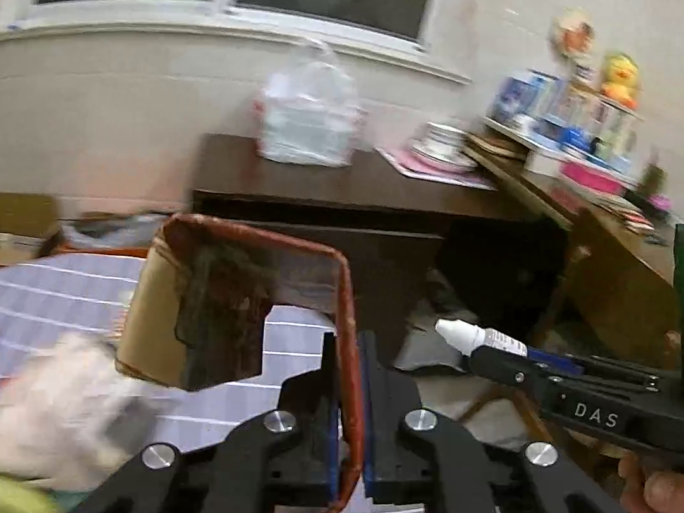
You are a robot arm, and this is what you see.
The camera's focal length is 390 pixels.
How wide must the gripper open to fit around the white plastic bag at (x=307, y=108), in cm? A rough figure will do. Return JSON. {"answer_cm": 24}
